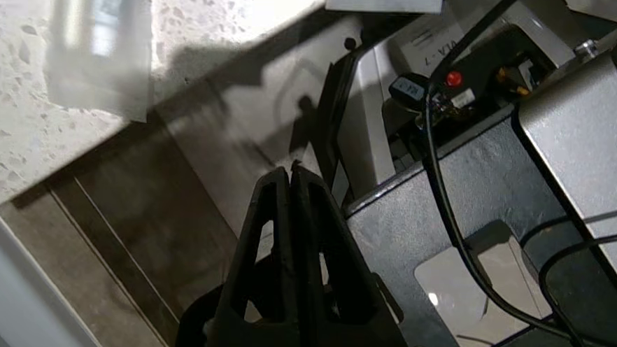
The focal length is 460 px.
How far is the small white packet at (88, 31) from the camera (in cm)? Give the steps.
Physical span ≈ 3.9 cm
Endpoints: (50, 30), (151, 34)
Span in the image = √((151 - 50)² + (34 - 30)²) = 101 px
Distance = focal length × physical span / span in the image = 460 × 3.9 / 101 = 17.8 cm
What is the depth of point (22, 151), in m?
0.190
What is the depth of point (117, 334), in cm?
52.9
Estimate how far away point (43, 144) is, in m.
0.189
